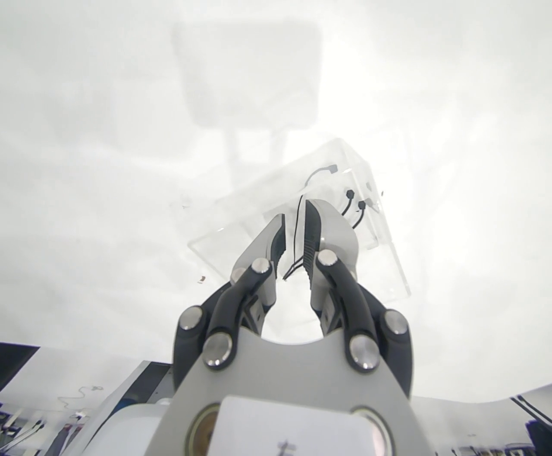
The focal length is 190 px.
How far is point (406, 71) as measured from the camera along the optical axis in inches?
3.65

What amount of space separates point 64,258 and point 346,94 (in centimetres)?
25.1

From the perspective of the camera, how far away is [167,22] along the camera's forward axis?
85 mm

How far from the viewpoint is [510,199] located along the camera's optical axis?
12.6 cm

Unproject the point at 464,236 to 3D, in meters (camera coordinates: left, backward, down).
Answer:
(-0.128, -0.143, 0.017)

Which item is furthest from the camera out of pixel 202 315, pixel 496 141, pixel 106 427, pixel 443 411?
pixel 443 411

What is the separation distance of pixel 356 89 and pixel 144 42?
0.10 m

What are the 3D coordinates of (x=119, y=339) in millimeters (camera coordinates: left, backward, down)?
(215, -238, 156)

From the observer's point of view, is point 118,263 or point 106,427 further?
point 106,427

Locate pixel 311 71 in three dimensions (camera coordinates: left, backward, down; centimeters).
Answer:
(-0.9, -9.3, -6.9)

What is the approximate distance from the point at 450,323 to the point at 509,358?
13.8 cm

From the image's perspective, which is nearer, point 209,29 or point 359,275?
point 209,29

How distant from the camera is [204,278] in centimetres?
17.5

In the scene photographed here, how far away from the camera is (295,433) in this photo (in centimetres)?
4.4

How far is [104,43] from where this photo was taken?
0.09 m

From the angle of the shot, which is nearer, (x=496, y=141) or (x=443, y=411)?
(x=496, y=141)

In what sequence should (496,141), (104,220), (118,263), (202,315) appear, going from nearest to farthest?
1. (202,315)
2. (496,141)
3. (104,220)
4. (118,263)

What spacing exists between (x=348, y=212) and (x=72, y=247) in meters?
0.22

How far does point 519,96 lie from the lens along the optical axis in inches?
3.79

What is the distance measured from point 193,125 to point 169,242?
95 mm

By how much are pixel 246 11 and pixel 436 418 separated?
3779 millimetres

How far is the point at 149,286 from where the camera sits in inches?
7.18

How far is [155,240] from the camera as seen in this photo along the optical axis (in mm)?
152
